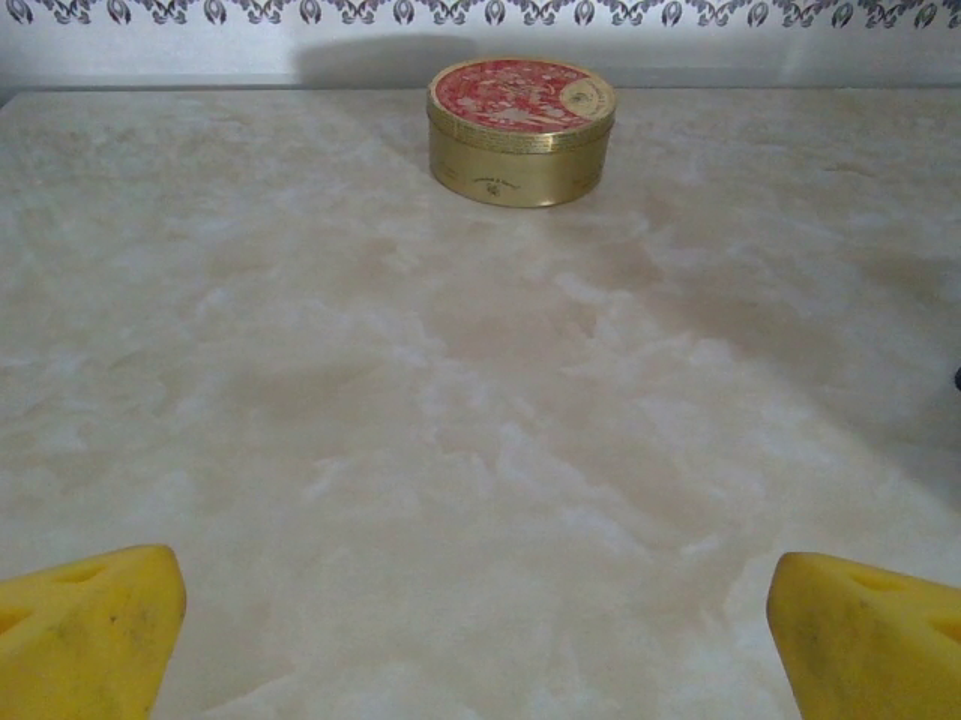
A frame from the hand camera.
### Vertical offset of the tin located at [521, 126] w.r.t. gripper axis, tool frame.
0.051 meters up

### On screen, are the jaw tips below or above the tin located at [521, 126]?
Below

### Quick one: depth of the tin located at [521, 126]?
0.280 meters

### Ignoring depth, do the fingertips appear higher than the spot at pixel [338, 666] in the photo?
Yes

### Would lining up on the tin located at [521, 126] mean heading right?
Yes

